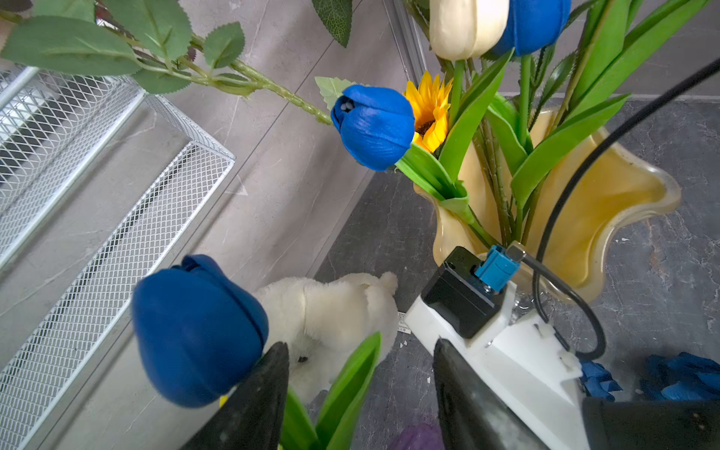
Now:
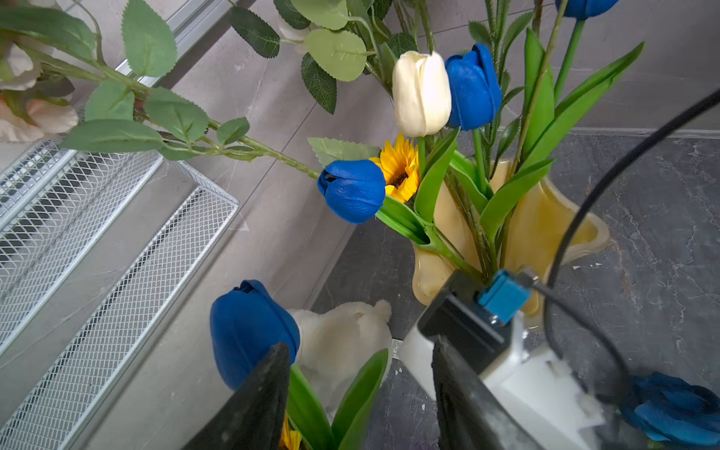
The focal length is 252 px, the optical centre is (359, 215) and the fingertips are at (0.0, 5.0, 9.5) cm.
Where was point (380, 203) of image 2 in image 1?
[408, 144]
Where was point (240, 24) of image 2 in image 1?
out of view
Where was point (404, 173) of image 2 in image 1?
[431, 118]
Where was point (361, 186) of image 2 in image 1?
[386, 119]
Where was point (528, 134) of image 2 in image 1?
[584, 74]
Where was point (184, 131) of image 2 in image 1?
[160, 42]
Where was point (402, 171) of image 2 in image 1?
[429, 116]
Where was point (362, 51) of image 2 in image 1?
out of view
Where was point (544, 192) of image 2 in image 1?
[597, 146]
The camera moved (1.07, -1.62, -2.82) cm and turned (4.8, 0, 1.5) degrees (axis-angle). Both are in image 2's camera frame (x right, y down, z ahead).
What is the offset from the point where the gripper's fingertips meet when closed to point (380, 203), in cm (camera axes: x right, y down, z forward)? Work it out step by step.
In image 1: (408, 144)
Lens distortion: small, but non-square pixels can throw off triangulation
Depth ~ 15.6 cm
Right of the camera = (x - centre x) * depth / focal length = (380 - 359) * 15.6 / 252 = 1.3 cm
Down from the camera = (y - centre y) * depth / focal length = (203 - 215) * 15.6 / 252 = -0.7 cm
From the fingertips = (right, down, depth) - fingertips = (1.3, -0.7, 15.6) - (0.0, 5.0, 9.5) = (1.3, -5.7, 6.1) cm
Between the fingers? no
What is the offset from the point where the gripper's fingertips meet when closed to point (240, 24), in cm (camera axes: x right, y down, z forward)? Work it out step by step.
In image 1: out of view, so can't triangulate
Depth ~ 20.9 cm
Right of the camera ~ -10.0 cm
Down from the camera ~ -14.8 cm
From the fingertips = (right, down, depth) - fingertips = (-10.0, -14.8, 20.9) - (0.0, 5.0, 9.5) = (-10.0, -19.8, 11.4) cm
Between the fingers? no
